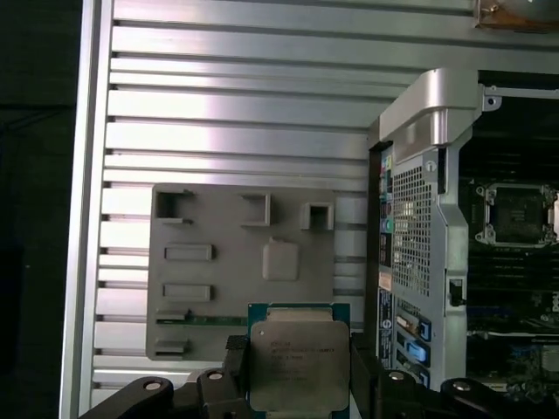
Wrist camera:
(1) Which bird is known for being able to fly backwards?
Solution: The hummingbird is known for flying backwards.
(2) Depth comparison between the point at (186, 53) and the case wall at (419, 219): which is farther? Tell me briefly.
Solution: Farther: the point at (186, 53)
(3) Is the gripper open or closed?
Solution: Closed on a processor.
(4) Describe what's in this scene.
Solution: A gripper at the bottom holds a square silvery processor over a ribbed metal work surface. A grey fixture with raised holders and blocks lies on the surface, and an open computer case stands to the right with its circuit board showing.
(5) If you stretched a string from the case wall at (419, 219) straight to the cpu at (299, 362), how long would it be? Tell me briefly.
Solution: About 7.9 in, straight-line.
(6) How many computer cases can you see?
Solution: There is one computer case in view.
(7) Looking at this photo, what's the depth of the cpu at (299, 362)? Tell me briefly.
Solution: Looks like 5.8 in.
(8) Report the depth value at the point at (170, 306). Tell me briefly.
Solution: That's 16.0 in.
